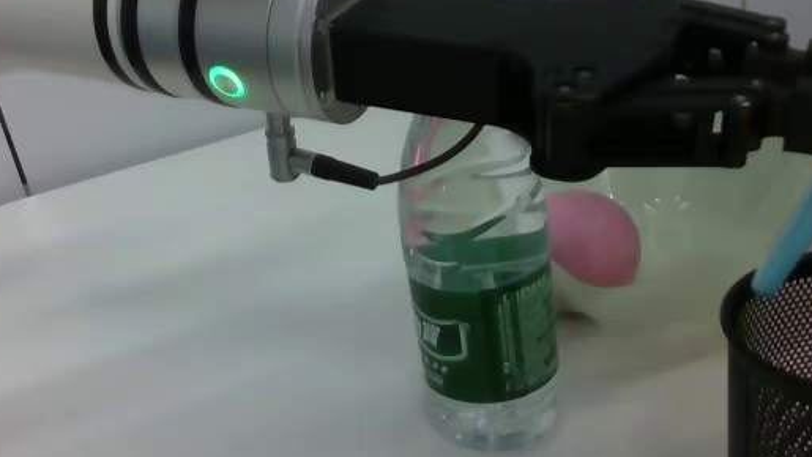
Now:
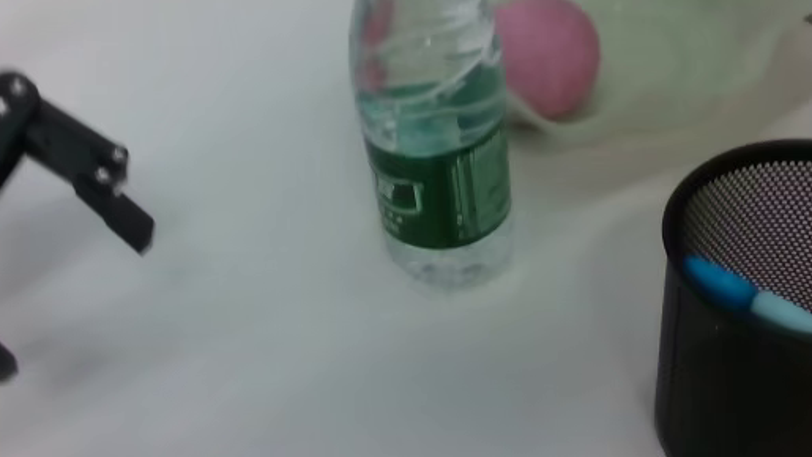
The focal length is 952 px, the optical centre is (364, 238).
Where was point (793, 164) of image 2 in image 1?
out of view
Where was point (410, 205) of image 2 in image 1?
[456, 350]
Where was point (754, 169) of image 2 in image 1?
[804, 280]
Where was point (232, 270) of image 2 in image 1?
[270, 440]
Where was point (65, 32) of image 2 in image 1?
[126, 250]
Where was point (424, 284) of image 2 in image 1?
[470, 451]
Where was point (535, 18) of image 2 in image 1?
[574, 205]
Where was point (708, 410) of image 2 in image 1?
out of view
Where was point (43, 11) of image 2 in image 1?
[107, 235]
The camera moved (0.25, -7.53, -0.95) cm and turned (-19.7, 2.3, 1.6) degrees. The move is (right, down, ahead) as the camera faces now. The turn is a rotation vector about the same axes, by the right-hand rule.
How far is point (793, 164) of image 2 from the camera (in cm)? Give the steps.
Match in image 1: out of view, so can't triangulate
Depth by eye ≈ 31.2 cm
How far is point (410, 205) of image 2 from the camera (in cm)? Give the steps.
Match in image 1: (456, 350)
Lens distortion: small
Corrected for the turn = (456, 350) rotated by (19.7, -2.3, -1.6) degrees = (417, 16)
Disparity in y = 16 − 205 = -189 px
Pixels from centre = 16 − 238 = -222 px
Depth = (focal length × move down − pixels from centre × move ahead) ÷ disparity = (952 × (-7.53) − (-222) × (-0.95)) ÷ (-189) = (-7168.56 − 210.9) ÷ (-189) = -7379.46 ÷ (-189) = 39.0 cm
